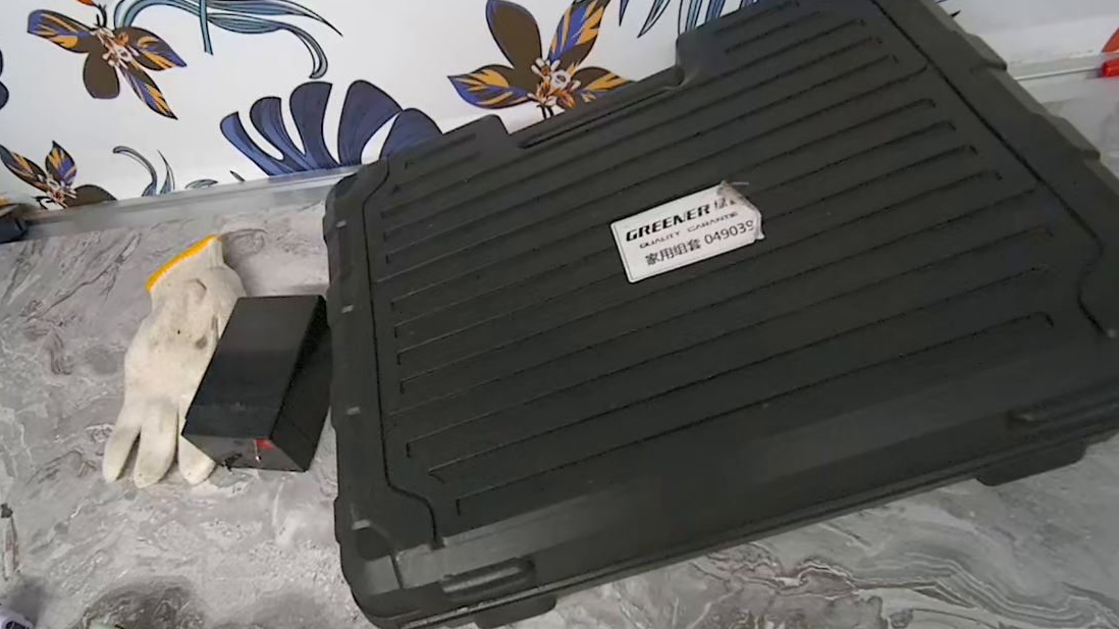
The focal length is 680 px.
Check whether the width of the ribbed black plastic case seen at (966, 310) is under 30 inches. yes
